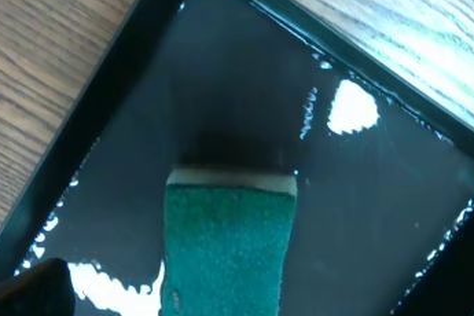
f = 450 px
Projected onto the approach axis, the distance from the fingertips to the green sponge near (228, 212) comes to 80 millimeters.
The distance from the fingertips to the black tray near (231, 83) is 125 millimeters.
To line up with the green sponge, the gripper must shift left.
